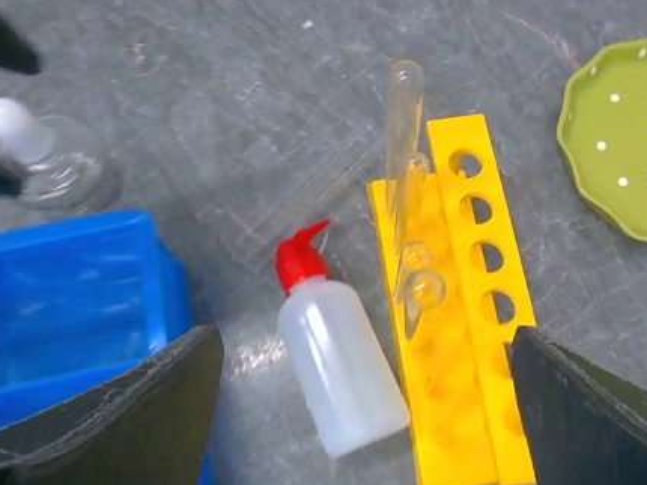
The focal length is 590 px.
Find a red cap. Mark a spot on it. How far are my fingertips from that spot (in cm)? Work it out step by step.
Where the fingertips would meet: pixel (365, 344), depth ≈ 14.9 cm
Red cap: pixel (301, 261), depth ≈ 40.2 cm
Ahead = object depth - fingertip depth = 40.2 - 14.9 = 25.3 cm
Right of the fingertips ≈ -4.7 cm
Down from the fingertips ≈ -2.1 cm
Straight-line distance = √(ahead² + right² + down²) = √(25.3² + (-4.7)² + (-2.1)²) = 25.8 cm
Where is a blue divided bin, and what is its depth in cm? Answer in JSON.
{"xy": [20, 320], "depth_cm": 42.5}
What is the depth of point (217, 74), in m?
0.504
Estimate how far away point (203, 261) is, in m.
0.447
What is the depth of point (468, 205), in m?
0.372
